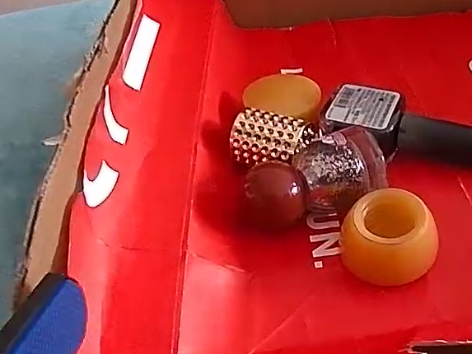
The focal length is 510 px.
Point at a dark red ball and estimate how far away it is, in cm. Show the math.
Pixel: (276, 195)
Edge pixels: (268, 162), (279, 230)
Span in pixels = sqrt((279 - 268)^2 + (230 - 162)^2) = 69 px
Real span ≈ 2.6 cm
Distance from the camera = focal length * real span / span in pixels = 510 * 2.6 / 69 = 19.2 cm
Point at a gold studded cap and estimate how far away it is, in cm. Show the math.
Pixel: (268, 137)
Edge pixels: (229, 134), (304, 147)
Span in pixels = sqrt((304 - 229)^2 + (147 - 134)^2) = 76 px
Real span ≈ 3.3 cm
Distance from the camera = focal length * real span / span in pixels = 510 * 3.3 / 76 = 22.1 cm
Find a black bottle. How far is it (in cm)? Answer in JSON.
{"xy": [412, 125], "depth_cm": 21.7}
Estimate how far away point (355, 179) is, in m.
0.190
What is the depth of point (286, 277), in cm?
17.8
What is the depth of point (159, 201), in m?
0.181
